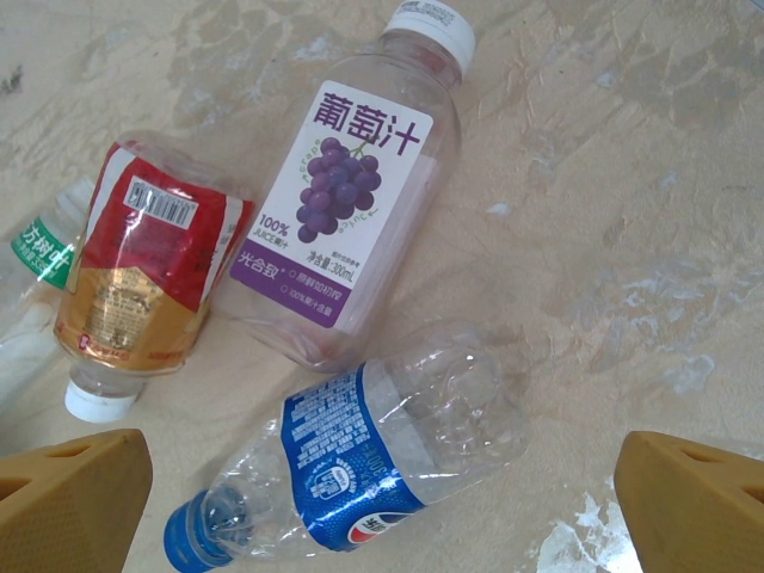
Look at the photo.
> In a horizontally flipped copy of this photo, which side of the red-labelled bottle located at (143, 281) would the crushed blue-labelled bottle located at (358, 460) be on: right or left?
left
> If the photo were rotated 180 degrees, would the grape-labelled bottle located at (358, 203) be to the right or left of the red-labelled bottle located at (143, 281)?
left
